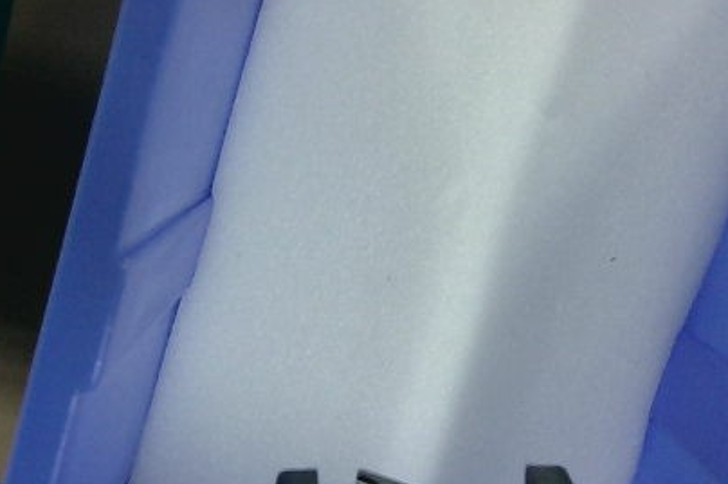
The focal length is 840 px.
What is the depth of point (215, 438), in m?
0.297
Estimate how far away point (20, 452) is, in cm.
18.4
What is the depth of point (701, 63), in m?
0.284
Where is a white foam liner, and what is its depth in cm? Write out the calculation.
Location: (498, 195)
Edge pixels: (223, 158), (690, 298)
Size in pixels = sqrt((690 - 223)^2 + (298 - 158)^2) = 488 px
Physical size ≈ 17.0 cm
Distance from the camera = focal length * physical size / size in pixels = 840 * 17.0 / 488 = 29.3 cm
